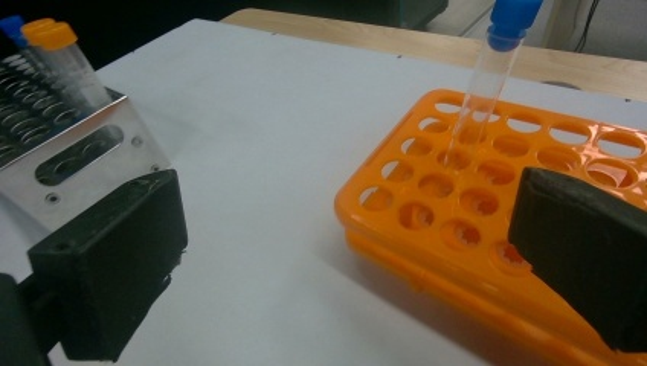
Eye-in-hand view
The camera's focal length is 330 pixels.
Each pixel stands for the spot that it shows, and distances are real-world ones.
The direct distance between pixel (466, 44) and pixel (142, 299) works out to 43.4cm.
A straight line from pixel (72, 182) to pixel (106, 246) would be 23.5cm long.
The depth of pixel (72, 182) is 24.3cm.
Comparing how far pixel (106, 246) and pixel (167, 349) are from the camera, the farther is pixel (167, 349).
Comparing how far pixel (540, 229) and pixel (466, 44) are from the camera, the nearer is pixel (540, 229).
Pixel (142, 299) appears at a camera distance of 7.0cm.
